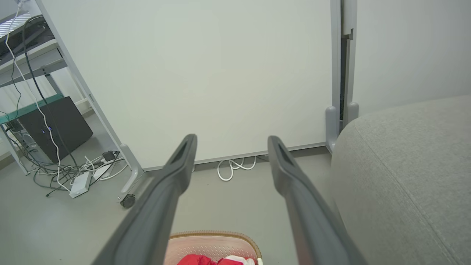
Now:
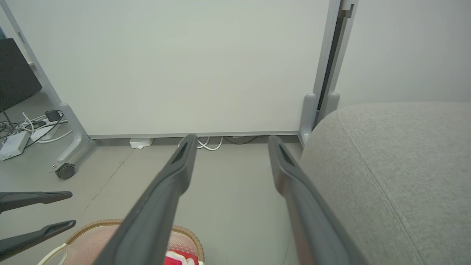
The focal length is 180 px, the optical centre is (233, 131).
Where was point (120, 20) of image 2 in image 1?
[166, 75]
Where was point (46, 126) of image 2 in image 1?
[104, 165]
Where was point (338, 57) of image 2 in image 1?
[349, 72]
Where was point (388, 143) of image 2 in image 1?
[396, 141]
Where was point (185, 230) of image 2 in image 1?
[241, 235]
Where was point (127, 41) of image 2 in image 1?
[172, 89]
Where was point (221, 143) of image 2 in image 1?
[255, 162]
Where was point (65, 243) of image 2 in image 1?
hidden
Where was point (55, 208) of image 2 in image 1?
hidden
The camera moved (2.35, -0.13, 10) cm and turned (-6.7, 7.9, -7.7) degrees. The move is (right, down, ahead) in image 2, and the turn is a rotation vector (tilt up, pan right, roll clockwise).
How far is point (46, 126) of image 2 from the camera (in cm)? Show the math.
Same point in image 1: (104, 165)
Lens distortion: too large to triangulate
Depth by eye ≈ 100.5 cm
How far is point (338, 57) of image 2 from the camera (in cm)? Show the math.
Same point in image 1: (349, 72)
Lens distortion: small
With the camera's turn undone = (349, 72) rotated by (6.7, -7.9, 7.7) degrees = (328, 68)
Shift in y = 68 − 57 = 11 px
Pixels from centre = 68 − 131 = -63 px
Depth = (focal length × move down − pixels from centre × move ahead) / shift = (180 × (-0.13) − (-63) × 10) / 11 = (-23.4 − (-630)) / 11 = 606.6 / 11 = 55.1 cm
